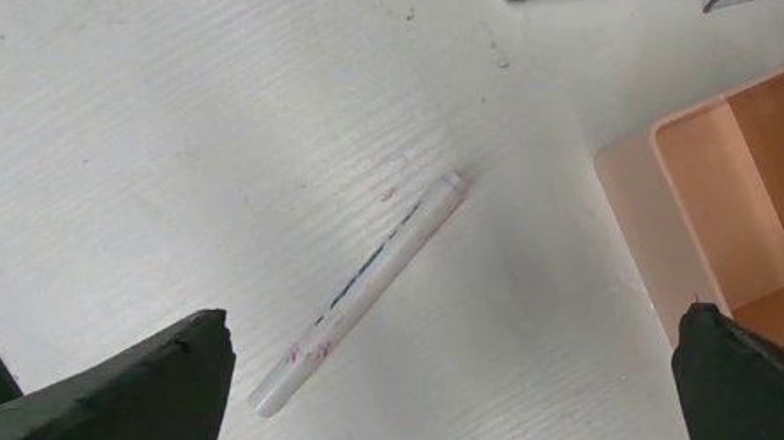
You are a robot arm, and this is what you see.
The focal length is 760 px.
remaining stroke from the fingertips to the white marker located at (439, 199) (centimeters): 12
